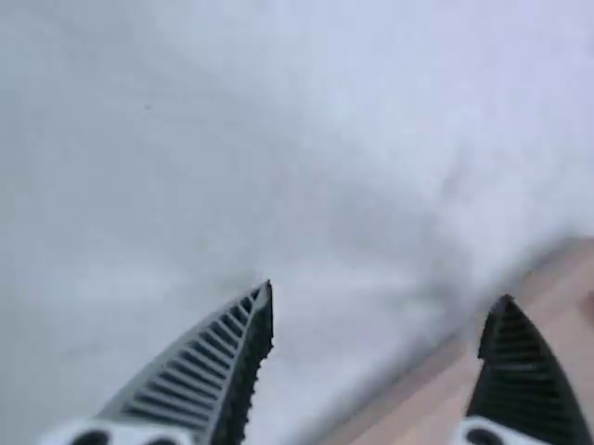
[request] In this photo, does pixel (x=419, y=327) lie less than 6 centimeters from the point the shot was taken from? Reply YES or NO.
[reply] NO.
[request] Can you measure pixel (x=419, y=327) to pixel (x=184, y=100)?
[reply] 9.4 centimeters.
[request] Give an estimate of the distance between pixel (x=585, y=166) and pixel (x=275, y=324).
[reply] 9.8 centimeters.
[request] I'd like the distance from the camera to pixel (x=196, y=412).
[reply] 8.1 centimeters.
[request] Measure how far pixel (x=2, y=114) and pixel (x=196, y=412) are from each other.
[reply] 9.3 centimeters.
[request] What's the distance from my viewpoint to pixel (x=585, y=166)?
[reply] 11.5 centimeters.
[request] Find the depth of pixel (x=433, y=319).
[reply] 12.7 centimeters.
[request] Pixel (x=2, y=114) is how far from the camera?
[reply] 11.2 centimeters.
